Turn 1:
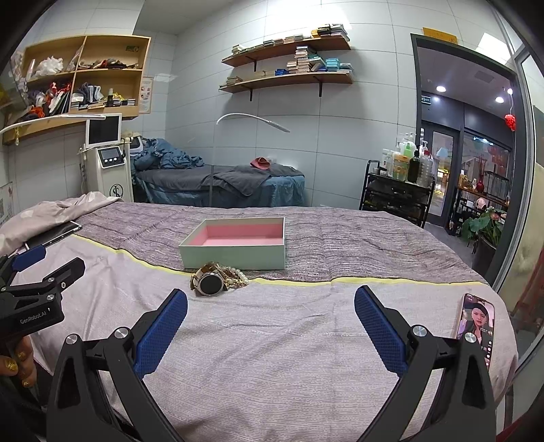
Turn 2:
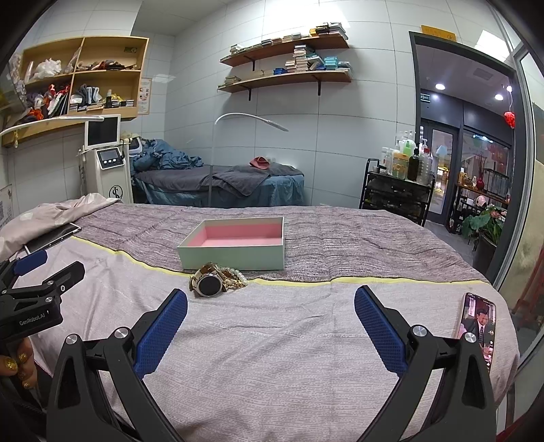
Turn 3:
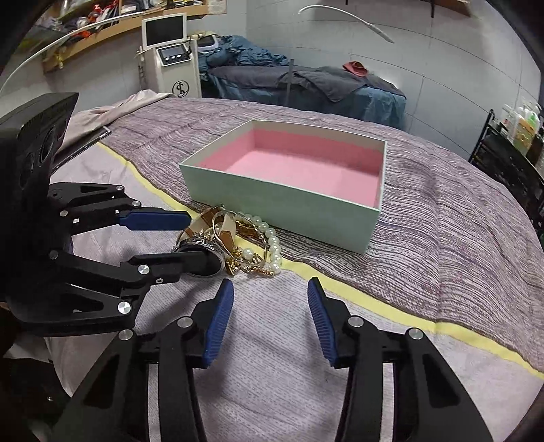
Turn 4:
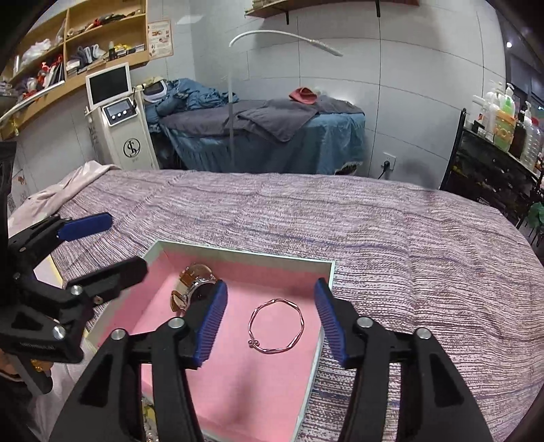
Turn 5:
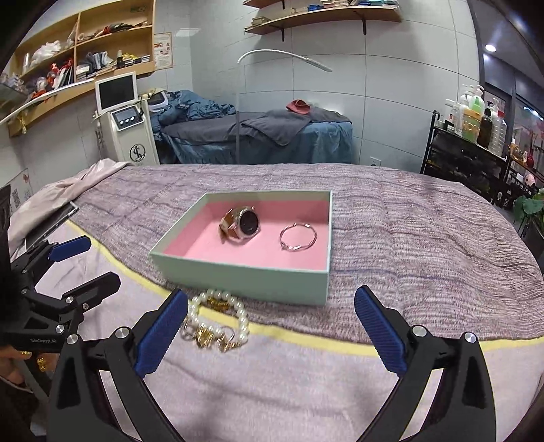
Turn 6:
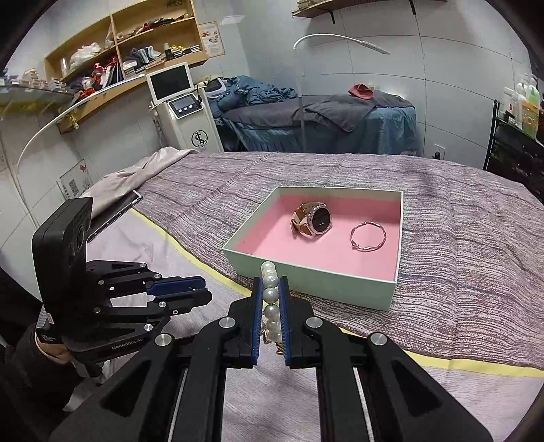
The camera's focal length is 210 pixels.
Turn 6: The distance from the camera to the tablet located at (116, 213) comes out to 0.533 m.
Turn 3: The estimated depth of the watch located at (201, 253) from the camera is 0.140 m.
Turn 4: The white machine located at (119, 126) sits 0.980 m from the camera.
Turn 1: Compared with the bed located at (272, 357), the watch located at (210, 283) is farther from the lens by 0.109 m.
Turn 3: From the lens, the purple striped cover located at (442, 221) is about 0.180 m away.
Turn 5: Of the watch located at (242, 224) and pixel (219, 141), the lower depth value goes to the watch located at (242, 224).
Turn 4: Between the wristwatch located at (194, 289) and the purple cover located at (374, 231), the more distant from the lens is the purple cover.
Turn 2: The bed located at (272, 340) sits 0.214 m from the camera.
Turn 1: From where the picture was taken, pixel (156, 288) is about 0.308 m away.
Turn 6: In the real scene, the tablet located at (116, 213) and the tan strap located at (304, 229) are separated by 0.601 m, point to point.
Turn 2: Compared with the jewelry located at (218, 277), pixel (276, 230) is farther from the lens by 0.187 m.
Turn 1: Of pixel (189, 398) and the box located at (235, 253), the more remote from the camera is the box located at (235, 253).
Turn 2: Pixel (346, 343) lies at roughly 0.201 m from the camera.
